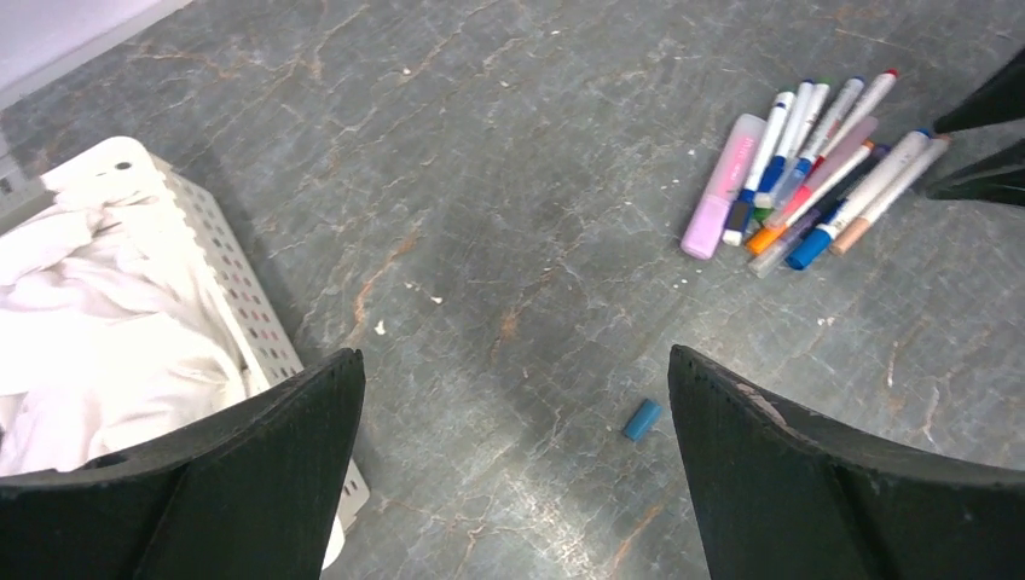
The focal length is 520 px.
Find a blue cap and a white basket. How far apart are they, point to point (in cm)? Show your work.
Blue cap: at (812, 247), depth: about 37.3 cm
White basket: at (208, 241), depth: about 35.0 cm
Gap in the image plane: about 42.0 cm
Depth gap = 37.3 - 35.0 = 2.3 cm
Total distance = sqrt(gap in the image plane^2 + depth gap^2) = sqrt(42.0^2 + 2.3^2) = 42.1 cm
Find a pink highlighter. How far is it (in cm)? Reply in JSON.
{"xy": [702, 235], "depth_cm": 37.5}
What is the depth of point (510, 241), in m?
0.397
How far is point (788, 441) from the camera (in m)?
0.082
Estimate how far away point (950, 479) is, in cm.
5.5
